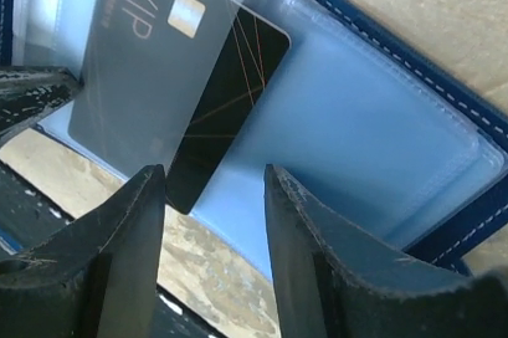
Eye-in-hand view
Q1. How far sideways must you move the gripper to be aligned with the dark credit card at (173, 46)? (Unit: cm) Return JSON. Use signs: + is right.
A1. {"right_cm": -1}

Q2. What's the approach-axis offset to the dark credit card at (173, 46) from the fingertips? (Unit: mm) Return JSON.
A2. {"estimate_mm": 19}

